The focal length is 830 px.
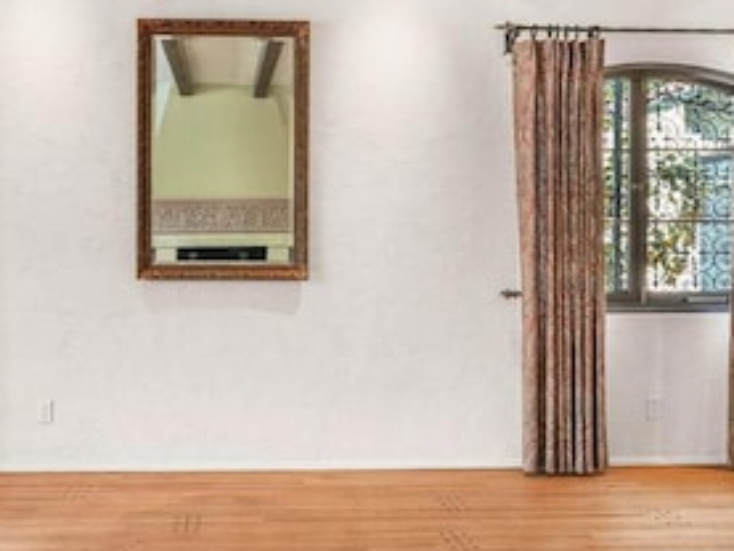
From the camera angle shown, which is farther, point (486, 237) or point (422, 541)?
point (486, 237)

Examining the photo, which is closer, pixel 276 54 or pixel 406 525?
pixel 406 525

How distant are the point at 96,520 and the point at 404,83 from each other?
2796mm

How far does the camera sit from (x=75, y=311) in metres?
4.38

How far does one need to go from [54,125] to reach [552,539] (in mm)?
3217

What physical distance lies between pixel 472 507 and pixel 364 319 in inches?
45.7

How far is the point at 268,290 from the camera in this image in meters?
4.56

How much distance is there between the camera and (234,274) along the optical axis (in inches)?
177

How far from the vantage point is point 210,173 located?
14.6ft

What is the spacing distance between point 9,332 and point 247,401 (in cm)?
137

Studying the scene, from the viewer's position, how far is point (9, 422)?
170 inches

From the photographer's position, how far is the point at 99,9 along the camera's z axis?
14.3 feet

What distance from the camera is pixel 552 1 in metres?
4.80

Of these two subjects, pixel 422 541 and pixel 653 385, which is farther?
pixel 653 385

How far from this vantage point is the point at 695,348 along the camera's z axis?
5.01 metres

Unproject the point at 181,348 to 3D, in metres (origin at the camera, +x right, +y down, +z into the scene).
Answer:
(-1.05, 0.41, 4.50)

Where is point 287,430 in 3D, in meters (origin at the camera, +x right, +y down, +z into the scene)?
(-0.47, 0.87, 4.61)

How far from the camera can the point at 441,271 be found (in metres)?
4.71

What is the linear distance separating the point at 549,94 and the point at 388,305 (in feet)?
4.73

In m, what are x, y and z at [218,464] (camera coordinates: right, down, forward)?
(-0.84, 1.05, 4.53)

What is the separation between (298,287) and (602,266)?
166 cm
